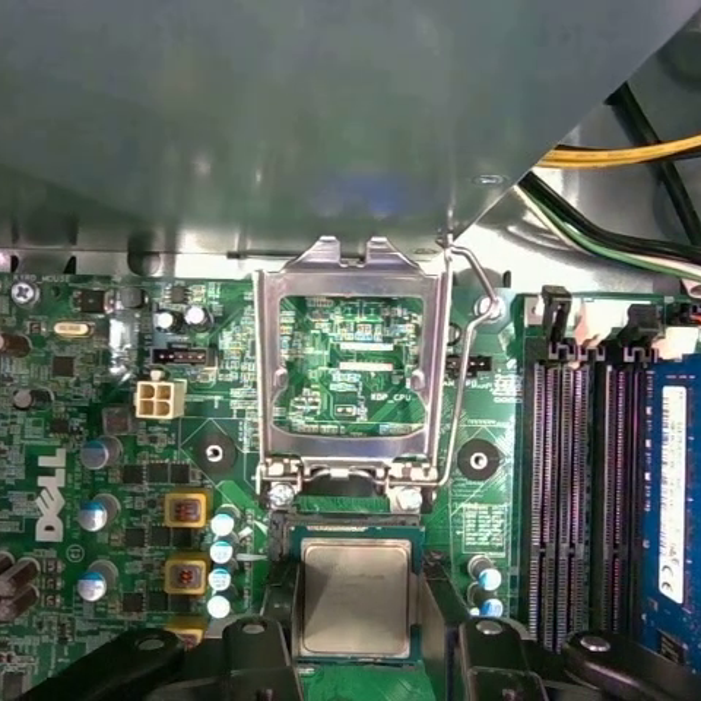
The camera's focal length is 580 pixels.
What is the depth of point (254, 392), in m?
0.166
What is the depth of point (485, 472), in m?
0.166
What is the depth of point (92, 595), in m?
0.155
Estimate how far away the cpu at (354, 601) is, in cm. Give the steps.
Physical span ~ 3.4 cm
Opposite edges: (353, 659), (356, 539)
Apparent span = sqrt((356 - 353)**2 + (659 - 539)**2) = 120 px
Depth = focal length * physical span / apparent span = 580 * 3.4 / 120 = 16.4 cm
